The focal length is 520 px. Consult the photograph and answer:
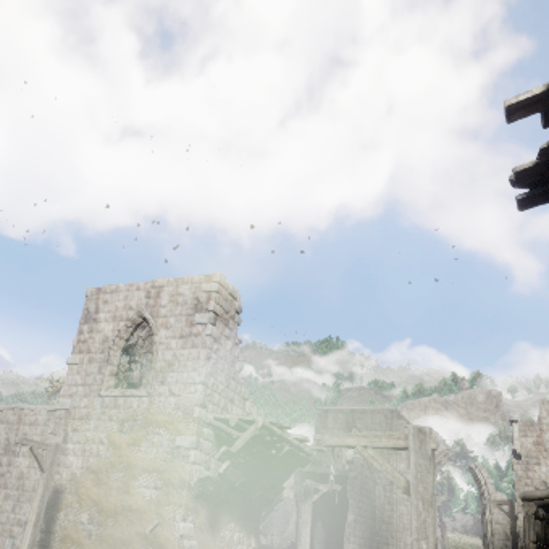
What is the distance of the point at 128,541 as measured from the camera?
47.7 ft

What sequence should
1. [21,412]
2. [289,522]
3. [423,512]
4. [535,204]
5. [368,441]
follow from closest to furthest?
[423,512] < [368,441] < [535,204] < [21,412] < [289,522]

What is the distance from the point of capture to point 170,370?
16992 mm

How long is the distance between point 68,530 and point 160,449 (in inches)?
157

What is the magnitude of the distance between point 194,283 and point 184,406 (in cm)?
451

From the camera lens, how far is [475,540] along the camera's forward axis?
197 ft

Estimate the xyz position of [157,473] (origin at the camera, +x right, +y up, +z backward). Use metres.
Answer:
(-3.68, -6.24, -15.29)

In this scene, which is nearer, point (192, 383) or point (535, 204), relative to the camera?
point (535, 204)

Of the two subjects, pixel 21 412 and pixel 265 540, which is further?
pixel 265 540

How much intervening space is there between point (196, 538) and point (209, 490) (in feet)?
4.75

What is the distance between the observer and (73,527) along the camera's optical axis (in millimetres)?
15388

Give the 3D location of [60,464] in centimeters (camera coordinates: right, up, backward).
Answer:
(-744, -661, -1675)

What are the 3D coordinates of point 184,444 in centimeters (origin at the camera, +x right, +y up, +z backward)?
(-284, -534, -1545)

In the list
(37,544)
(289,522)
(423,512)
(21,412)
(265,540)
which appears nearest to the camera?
(423,512)

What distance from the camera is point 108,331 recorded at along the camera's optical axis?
61.7 feet

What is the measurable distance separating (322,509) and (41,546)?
23.1 m

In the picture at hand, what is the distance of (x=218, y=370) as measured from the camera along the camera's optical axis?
57.3 ft

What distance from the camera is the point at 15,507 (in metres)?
18.1

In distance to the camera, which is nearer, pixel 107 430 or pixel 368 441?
pixel 368 441

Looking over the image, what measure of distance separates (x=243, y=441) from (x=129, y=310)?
673 cm

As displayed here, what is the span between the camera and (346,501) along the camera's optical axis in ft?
118

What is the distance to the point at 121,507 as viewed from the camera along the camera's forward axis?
15147 millimetres

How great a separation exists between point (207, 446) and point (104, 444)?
3.60 metres
